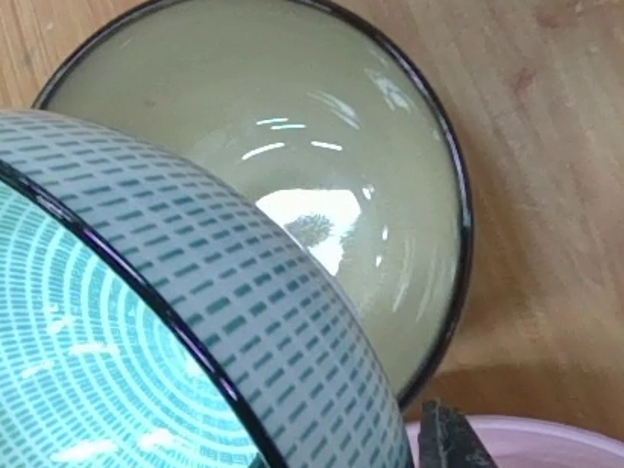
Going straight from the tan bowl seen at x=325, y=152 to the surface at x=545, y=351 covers 95 millimetres.
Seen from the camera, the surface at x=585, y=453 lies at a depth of 264 millimetres.
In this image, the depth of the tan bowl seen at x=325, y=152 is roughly 256 millimetres.
